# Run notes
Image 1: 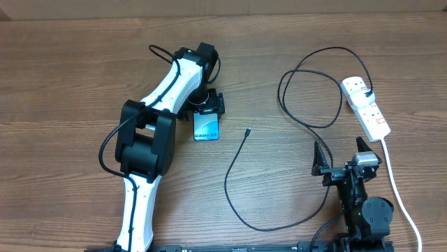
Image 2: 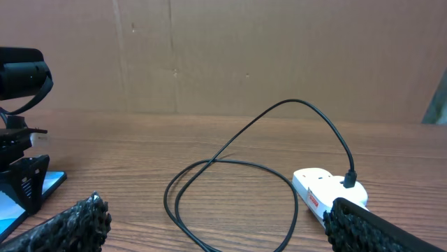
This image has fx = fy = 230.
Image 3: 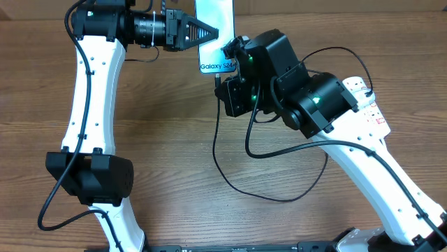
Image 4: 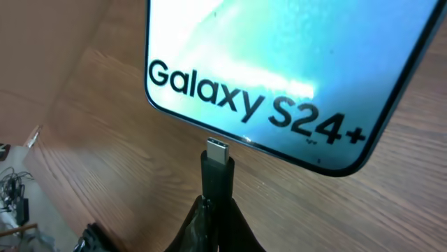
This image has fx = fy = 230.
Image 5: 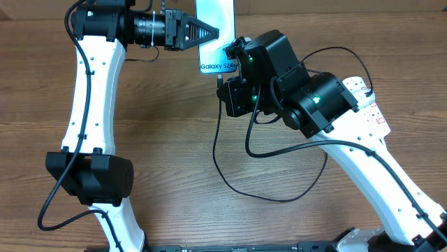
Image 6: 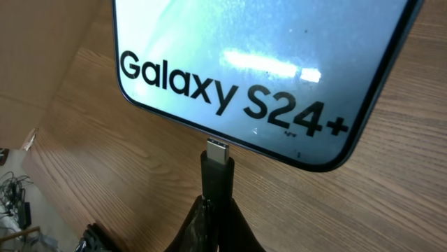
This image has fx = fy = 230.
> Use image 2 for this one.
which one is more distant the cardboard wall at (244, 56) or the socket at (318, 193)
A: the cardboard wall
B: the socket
A
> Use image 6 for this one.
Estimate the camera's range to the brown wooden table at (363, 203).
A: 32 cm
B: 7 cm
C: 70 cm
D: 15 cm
A
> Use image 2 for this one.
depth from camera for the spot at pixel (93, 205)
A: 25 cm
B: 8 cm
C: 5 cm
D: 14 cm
B
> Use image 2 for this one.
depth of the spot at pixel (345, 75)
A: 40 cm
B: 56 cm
B
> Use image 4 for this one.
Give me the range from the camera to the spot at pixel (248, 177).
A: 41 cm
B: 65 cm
A
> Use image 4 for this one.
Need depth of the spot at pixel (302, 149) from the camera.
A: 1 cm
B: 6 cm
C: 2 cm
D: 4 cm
B
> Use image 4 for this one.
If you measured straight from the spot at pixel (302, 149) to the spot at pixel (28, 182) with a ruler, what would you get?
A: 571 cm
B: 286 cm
B
